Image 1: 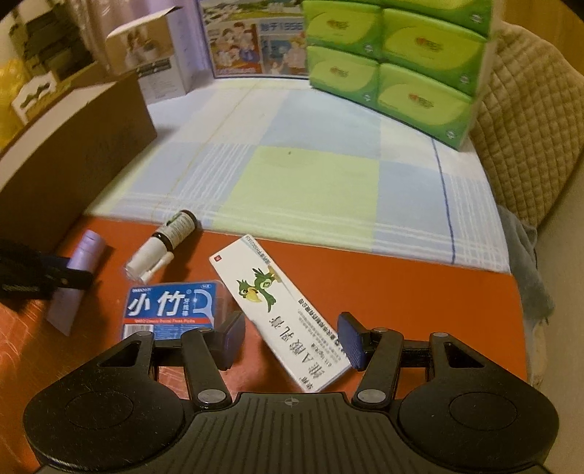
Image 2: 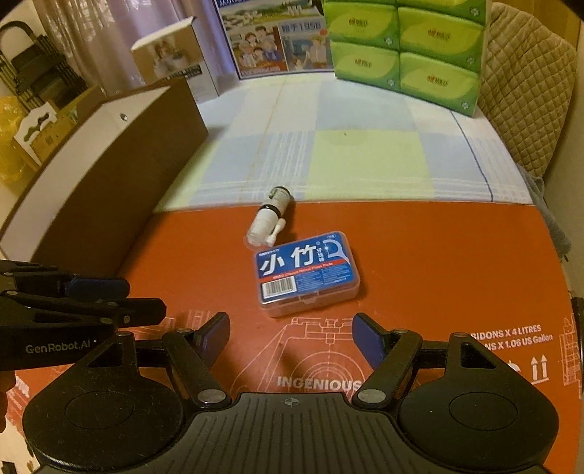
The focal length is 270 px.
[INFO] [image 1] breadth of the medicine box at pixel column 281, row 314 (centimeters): 3.8
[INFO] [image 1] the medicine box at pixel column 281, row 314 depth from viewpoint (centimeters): 17.5
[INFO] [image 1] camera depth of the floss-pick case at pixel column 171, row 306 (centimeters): 17.6
